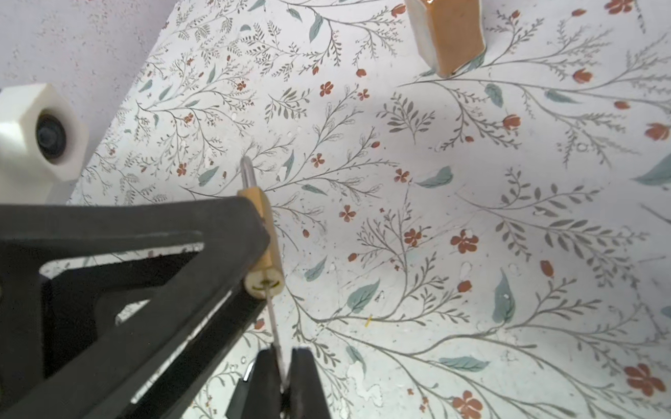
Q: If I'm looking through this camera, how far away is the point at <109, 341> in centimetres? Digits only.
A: 6.9
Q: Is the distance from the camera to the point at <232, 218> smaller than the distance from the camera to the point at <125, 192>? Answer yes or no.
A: yes
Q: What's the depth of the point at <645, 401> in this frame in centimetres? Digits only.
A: 21.1
